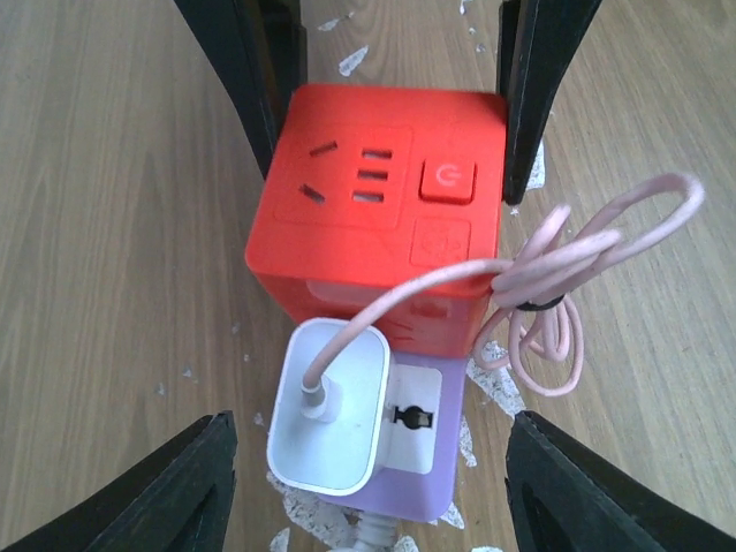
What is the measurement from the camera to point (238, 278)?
0.217m

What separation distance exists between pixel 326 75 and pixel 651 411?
22.3cm

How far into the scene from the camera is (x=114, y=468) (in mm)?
195

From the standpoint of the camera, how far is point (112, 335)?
8.65 inches

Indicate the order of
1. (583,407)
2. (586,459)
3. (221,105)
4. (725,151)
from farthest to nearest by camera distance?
(221,105), (725,151), (583,407), (586,459)

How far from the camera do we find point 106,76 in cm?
28.9

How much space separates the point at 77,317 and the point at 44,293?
0.095 ft

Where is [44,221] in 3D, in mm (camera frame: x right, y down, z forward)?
(-185, -31, 255)

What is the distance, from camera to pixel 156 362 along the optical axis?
0.210 meters

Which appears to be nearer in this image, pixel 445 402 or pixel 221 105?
pixel 445 402

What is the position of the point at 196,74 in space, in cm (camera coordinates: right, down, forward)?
(-10.4, -12.2, 27.3)

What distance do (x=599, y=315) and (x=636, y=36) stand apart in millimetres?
145

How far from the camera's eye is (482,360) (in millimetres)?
170

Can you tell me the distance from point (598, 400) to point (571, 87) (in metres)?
0.147

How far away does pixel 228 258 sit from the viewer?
0.222m

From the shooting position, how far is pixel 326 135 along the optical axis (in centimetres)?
11.7

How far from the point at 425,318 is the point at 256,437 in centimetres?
11.3

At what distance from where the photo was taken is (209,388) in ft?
0.656

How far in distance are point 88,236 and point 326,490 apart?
0.212 meters

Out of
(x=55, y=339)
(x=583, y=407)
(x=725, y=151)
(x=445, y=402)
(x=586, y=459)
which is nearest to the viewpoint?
(x=586, y=459)

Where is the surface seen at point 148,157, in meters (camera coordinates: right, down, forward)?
(-0.126, -0.068, 0.257)

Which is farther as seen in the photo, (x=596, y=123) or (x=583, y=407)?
(x=596, y=123)

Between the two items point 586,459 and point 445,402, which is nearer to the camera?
point 586,459
